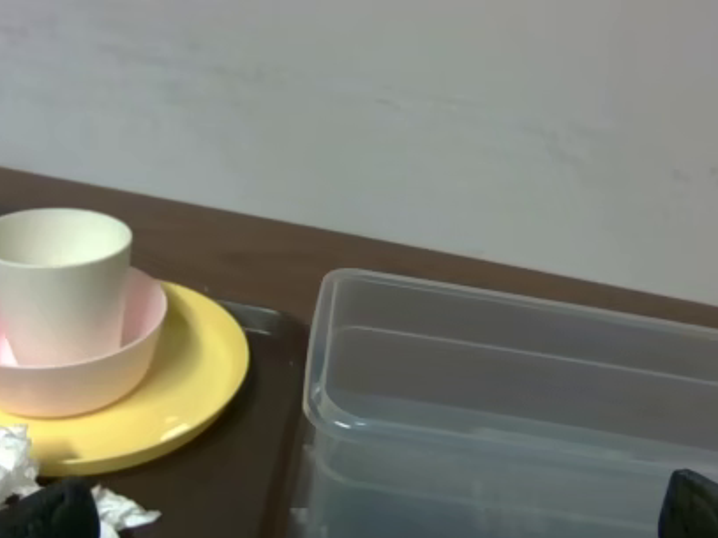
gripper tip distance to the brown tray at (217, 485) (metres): 0.223
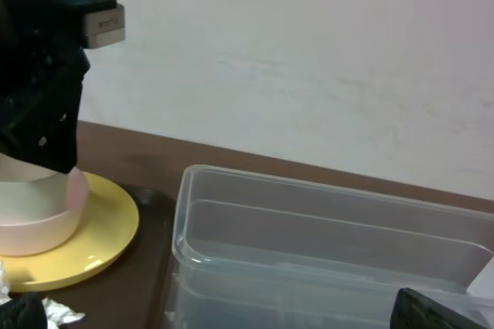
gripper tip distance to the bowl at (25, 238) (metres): 0.255
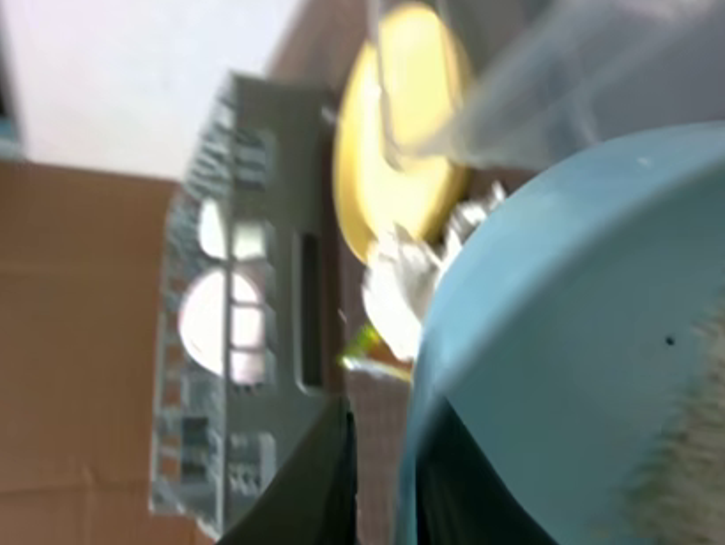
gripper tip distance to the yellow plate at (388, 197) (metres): 0.351
